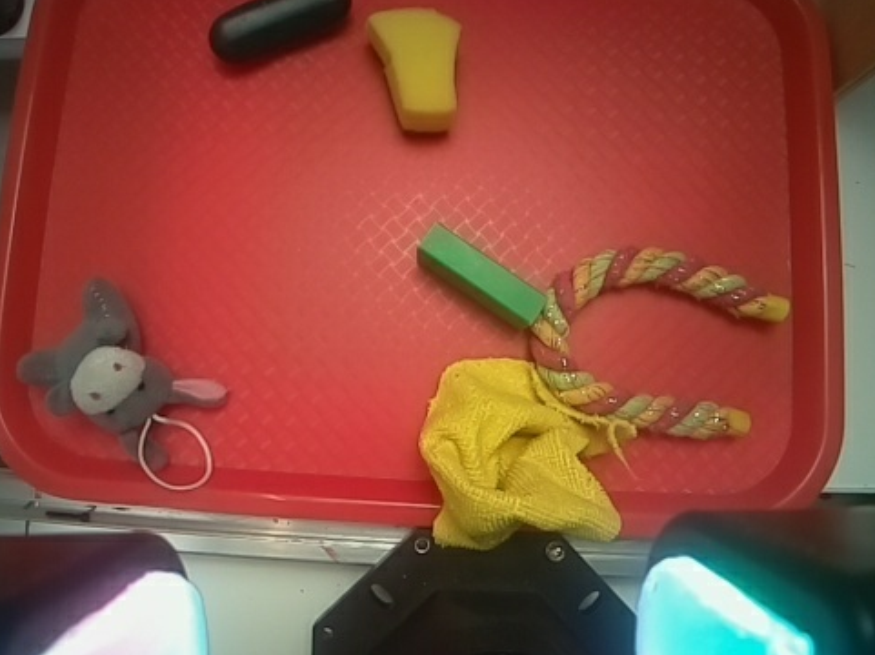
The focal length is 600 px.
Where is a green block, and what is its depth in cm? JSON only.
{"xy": [481, 279], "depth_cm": 26.5}
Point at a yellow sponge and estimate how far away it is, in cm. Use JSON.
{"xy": [417, 70], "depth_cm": 27.9}
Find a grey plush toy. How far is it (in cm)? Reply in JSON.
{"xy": [106, 379], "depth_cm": 26.7}
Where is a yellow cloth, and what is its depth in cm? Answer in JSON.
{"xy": [513, 457], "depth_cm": 25.3}
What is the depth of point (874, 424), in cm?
28.6
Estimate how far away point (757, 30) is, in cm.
30.0
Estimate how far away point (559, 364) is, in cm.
27.2
